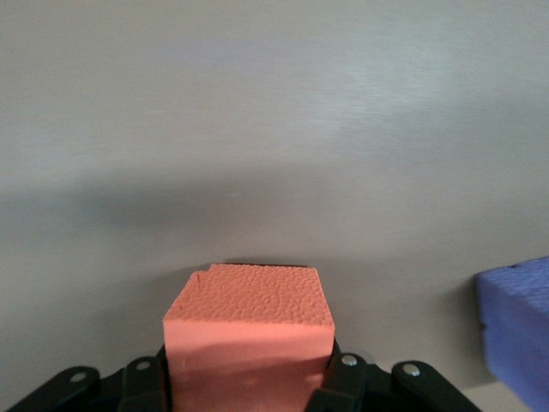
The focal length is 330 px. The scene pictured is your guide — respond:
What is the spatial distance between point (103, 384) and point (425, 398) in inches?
3.98

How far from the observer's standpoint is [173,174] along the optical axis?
0.550 feet

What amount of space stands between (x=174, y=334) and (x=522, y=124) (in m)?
0.190

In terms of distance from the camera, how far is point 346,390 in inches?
3.72

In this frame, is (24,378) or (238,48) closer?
(238,48)

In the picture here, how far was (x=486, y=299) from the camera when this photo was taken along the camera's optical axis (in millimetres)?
180

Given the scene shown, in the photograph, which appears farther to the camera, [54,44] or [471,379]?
[471,379]

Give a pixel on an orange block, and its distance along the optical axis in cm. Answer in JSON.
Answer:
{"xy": [246, 323], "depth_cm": 10.8}

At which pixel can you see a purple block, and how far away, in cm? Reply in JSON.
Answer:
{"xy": [515, 326], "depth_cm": 16.3}

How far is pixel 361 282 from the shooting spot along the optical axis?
180 millimetres

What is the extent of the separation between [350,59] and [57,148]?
151mm

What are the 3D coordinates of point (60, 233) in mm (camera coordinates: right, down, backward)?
(-112, 13, -171)

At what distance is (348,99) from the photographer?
0.164m

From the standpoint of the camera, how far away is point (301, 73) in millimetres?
161

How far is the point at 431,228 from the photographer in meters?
0.176

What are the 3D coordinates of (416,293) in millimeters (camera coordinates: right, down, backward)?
(77, 47, -182)

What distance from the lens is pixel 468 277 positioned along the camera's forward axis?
182mm

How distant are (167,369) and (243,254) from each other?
0.069 m
